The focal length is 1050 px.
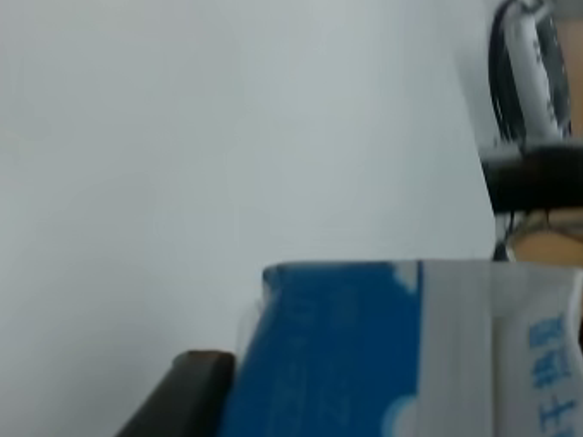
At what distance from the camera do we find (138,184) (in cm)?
48.6

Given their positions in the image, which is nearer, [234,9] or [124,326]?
[124,326]

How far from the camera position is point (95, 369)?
0.457 metres

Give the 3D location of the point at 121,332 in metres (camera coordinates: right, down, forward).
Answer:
(-0.074, 0.050, 0.470)

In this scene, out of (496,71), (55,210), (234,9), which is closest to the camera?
(55,210)

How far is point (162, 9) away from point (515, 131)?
902 millimetres

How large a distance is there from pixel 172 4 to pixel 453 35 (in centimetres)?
84.6

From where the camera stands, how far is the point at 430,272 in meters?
0.109

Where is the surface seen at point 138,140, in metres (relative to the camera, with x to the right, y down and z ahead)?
(-0.070, -0.036, 0.488)

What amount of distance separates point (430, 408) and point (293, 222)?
1.618 feet

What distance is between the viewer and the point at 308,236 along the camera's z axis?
0.600 m

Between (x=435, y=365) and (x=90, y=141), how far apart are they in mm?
380

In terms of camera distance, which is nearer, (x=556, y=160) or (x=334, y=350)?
(x=334, y=350)

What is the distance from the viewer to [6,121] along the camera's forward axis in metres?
0.423

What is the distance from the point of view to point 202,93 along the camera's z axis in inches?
20.78

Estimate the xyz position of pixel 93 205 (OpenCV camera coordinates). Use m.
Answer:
(-0.085, -0.006, 0.461)

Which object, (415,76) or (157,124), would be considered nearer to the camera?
(157,124)

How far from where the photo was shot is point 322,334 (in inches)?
4.16

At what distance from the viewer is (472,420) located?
0.095 metres

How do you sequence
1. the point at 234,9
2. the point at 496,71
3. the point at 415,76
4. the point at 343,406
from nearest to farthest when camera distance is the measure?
the point at 343,406
the point at 234,9
the point at 415,76
the point at 496,71

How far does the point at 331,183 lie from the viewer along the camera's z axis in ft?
2.047

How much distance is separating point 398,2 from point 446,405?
24.97 inches

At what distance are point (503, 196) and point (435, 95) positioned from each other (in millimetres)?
426
